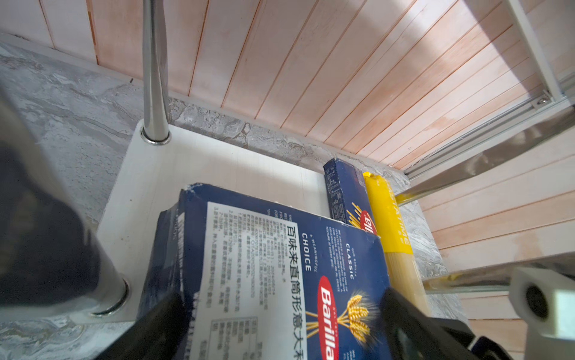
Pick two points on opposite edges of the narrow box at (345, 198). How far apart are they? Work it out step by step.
Real size ≈ 6.9 cm
Edges: (328, 203), (367, 193)
Size in pixels = √((367 − 328)² + (203 − 193)²) = 40 px
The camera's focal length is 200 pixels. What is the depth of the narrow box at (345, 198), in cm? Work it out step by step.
Depth = focal length × real size ÷ size in pixels = 200 × 6.9 ÷ 40 = 34.5 cm
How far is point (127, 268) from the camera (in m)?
0.174
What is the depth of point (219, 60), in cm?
35.2
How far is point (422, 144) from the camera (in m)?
0.651
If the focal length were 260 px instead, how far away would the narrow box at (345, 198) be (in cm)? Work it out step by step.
Depth = focal length × real size ÷ size in pixels = 260 × 6.9 ÷ 40 = 44.9 cm
